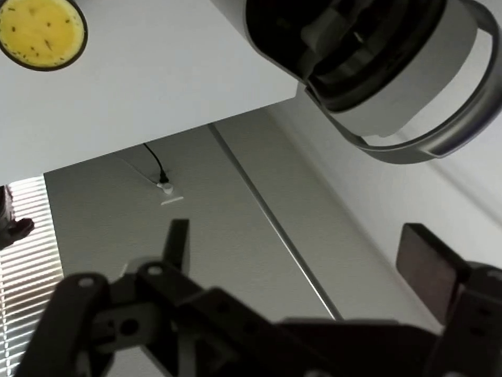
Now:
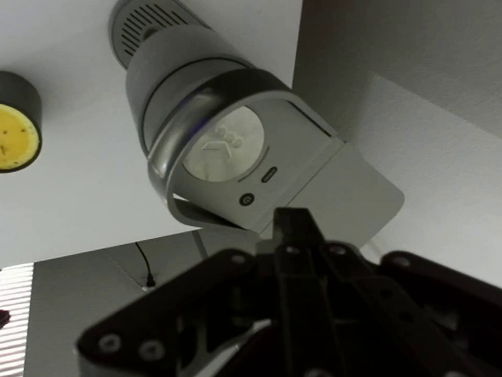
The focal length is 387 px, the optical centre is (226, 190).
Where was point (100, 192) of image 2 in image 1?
[129, 88]
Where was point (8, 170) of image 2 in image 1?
[54, 68]
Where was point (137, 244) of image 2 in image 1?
[144, 145]
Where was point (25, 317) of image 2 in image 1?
[48, 223]
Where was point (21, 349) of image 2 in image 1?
[52, 251]
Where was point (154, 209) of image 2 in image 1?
[181, 102]
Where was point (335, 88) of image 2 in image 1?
out of view
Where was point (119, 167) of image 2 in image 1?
[147, 60]
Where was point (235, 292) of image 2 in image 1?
on the gripper
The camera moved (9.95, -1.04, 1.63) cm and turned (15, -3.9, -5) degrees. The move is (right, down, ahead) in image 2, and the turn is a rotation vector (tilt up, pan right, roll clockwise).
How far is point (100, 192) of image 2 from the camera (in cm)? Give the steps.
Same point in image 1: (129, 88)
Lens distortion: small
With the camera's turn undone = (129, 88) rotated by (-15, 3.9, 5) degrees = (164, 186)
Shift in x = 164 - 100 = 64 px
Pixels from centre = 164 - 226 = -62 px
Depth = (focal length * move right - pixels from centre * move ahead) / shift = (387 * 9.95 - (-62) * 1.63) / 64 = (3850.65 - (-101.06)) / 64 = 3951.71 / 64 = 61.7 cm
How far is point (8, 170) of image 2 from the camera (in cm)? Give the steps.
Same point in image 1: (54, 68)
Lens distortion: small
With the camera's turn undone = (54, 68) rotated by (-15, 3.9, 5) degrees = (98, 163)
Shift in x = 98 - 8 = 90 px
Pixels from centre = 98 - 226 = -128 px
Depth = (focal length * move right - pixels from centre * move ahead) / shift = (387 * 9.95 - (-128) * 1.63) / 90 = (3850.65 - (-208.64)) / 90 = 4059.29 / 90 = 45.1 cm
